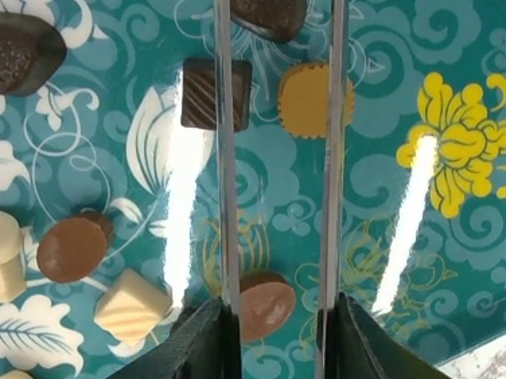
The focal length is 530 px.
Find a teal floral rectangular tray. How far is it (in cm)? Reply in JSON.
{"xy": [487, 214], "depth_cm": 23.4}
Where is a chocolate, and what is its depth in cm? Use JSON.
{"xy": [12, 50], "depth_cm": 19.0}
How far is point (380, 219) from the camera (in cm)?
23.4
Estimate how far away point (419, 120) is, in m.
0.217
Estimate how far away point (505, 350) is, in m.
0.268
